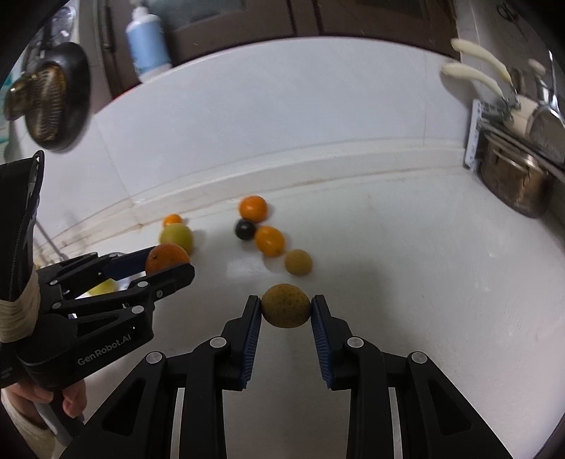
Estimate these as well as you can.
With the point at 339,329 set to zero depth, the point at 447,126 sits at 8.8 inches.
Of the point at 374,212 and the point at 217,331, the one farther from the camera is the point at 374,212.
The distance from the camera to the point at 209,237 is 11.8 inches.
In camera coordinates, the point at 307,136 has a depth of 12.6 inches.
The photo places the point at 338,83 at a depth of 10.3 inches.
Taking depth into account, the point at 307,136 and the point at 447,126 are 12.0 inches apart.
